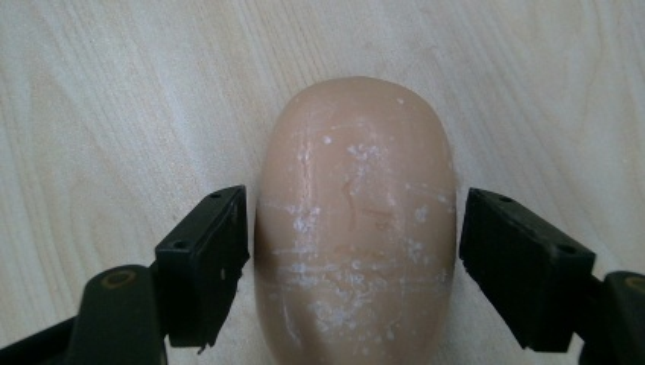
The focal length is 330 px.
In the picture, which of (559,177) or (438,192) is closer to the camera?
(438,192)

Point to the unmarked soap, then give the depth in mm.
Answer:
(358, 228), 85 mm

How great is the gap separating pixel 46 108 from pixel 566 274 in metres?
0.15

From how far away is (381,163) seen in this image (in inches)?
3.50

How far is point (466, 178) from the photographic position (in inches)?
4.48

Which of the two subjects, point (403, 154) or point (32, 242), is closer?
point (403, 154)

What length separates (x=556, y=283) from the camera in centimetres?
6.3

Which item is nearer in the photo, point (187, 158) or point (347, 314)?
point (347, 314)

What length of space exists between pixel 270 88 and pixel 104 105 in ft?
0.19

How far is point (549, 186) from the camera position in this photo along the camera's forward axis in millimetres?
114

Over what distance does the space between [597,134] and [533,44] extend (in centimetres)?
3.9

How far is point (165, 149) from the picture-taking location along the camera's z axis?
112mm

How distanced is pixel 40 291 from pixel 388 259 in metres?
0.12

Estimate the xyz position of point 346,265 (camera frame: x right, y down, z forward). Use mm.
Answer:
(6, 21, 85)

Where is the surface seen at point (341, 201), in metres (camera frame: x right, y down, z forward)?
(0.005, 0.005, 0.087)

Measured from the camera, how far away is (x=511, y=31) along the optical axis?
4.55 inches

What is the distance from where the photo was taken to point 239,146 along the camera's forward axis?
0.11 meters

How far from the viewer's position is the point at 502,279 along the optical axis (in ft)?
0.25
